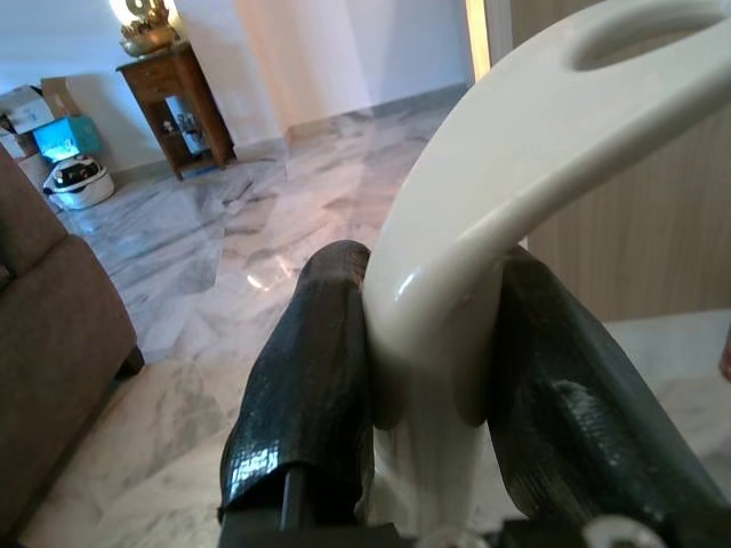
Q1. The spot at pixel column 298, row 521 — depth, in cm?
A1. 7.2 centimeters

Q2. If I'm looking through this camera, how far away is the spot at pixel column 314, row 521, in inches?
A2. 2.9 inches

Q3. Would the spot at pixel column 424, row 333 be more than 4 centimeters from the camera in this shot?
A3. yes

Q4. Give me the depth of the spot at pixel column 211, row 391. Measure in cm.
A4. 121.9 centimeters

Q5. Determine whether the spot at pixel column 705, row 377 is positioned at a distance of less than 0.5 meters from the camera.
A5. no

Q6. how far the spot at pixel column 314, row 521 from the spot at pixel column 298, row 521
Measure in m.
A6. 0.003 meters

